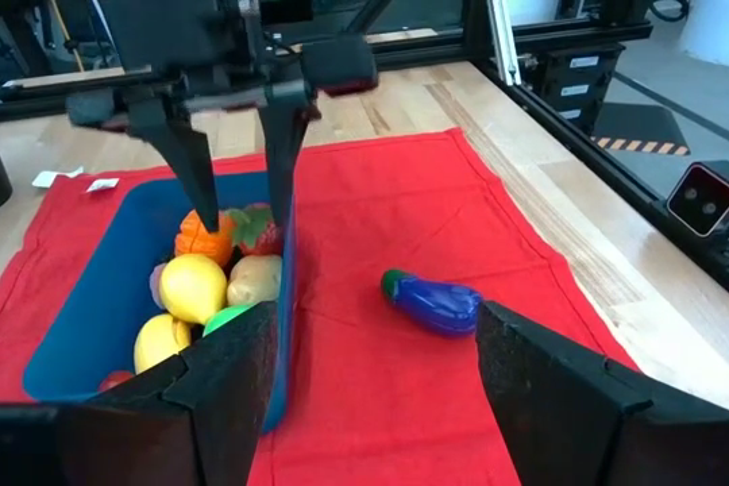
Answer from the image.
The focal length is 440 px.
Tell me if the strawberry at pixel (258, 236) would slide into a 20 millimeters opening without touching the sides. no
Measure the straight-line distance from the yellow plastic toy lemon at pixel (192, 288) to the red cloth at pixel (405, 208). (in millimetres) Digits only. 202
How much is the width of the yellow plastic toy lemon at pixel (192, 288), in millimetres? Digits only. 41
